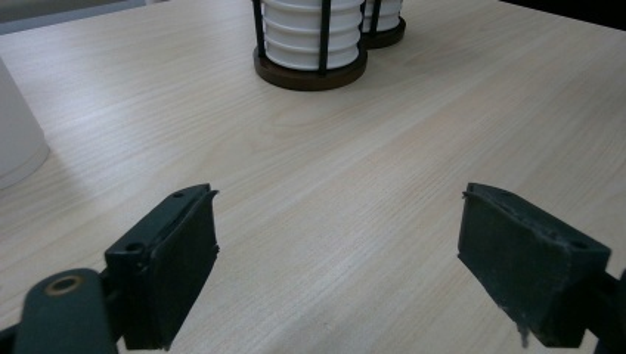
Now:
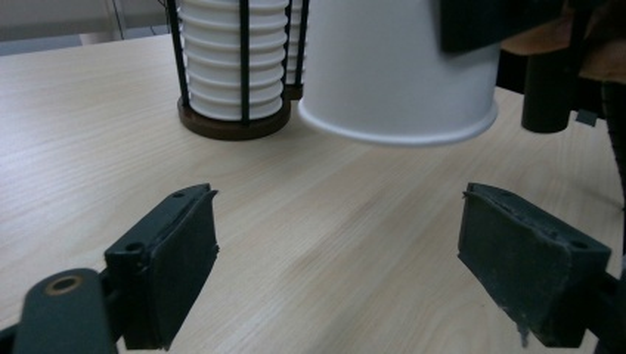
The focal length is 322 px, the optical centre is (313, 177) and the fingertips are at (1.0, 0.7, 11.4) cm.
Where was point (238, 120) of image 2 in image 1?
[315, 69]
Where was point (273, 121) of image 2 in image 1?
[350, 71]
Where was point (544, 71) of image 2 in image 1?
out of view
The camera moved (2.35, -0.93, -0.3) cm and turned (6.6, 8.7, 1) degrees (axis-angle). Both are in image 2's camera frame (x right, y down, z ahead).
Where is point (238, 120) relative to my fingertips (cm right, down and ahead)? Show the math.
In image 1: (315, 69)
Lens distortion: small
Without the rotation = (315, 69) rotated by (-6.6, -8.7, -1) degrees = (265, 108)
Shift in x = 265 - 238 = 27 px
Pixels from centre = 265 - 313 = -48 px
Depth = (focal length · move right - pixels from centre · move ahead) / shift = (322 · 2.35 - (-48) · (-0.3)) / 27 = (756.7 - 14.4) / 27 = 742.3 / 27 = 27.5 cm
Right of the camera = (x - centre x) · depth / focal length = (238 - 313) · 27.5 / 322 = -6.4 cm
Down from the camera = (y - centre y) · depth / focal length = (120 - 177) · 27.5 / 322 = -4.9 cm
Offset = (right, down, depth) - fingertips = (-6.4, -4.9, 27.5) - (1.0, 0.7, 11.4) = (-7.4, -5.6, 16.1) cm
Is that point where the fingertips would close? no
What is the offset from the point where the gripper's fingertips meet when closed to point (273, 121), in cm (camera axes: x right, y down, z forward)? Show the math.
In image 1: (350, 71)
Lens distortion: small
Without the rotation = (350, 71) rotated by (-6.6, -8.7, -1) degrees = (299, 111)
Shift in x = 299 - 273 = 26 px
Pixels from centre = 299 - 313 = -14 px
Depth = (focal length · move right - pixels from centre · move ahead) / shift = (322 · 2.35 - (-14) · (-0.3)) / 26 = (756.7 - 4.2) / 26 = 752.5 / 26 = 28.9 cm
Right of the camera = (x - centre x) · depth / focal length = (273 - 313) · 28.9 / 322 = -3.6 cm
Down from the camera = (y - centre y) · depth / focal length = (121 - 177) · 28.9 / 322 = -5.0 cm
Offset = (right, down, depth) - fingertips = (-3.6, -5.0, 28.9) - (1.0, 0.7, 11.4) = (-4.6, -5.7, 17.5) cm
Is that point where the fingertips would close? no
